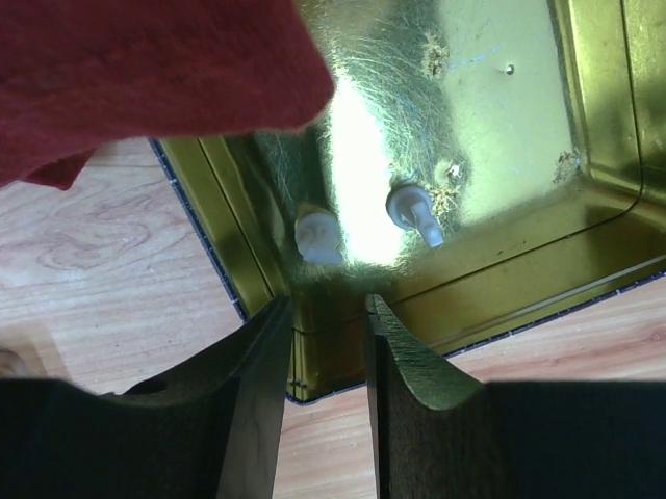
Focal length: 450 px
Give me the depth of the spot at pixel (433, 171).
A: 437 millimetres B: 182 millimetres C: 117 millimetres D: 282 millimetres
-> B
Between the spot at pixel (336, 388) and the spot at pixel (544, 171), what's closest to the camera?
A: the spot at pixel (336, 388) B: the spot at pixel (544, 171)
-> A
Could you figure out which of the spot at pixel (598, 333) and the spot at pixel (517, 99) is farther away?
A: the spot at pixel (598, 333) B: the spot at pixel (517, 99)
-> A
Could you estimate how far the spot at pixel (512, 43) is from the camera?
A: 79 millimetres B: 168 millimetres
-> B
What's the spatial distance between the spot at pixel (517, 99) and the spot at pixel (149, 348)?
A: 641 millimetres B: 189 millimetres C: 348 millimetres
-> B
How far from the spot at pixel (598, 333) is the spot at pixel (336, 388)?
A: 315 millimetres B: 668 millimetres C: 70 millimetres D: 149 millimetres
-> D
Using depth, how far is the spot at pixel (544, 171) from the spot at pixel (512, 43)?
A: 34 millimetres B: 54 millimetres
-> B
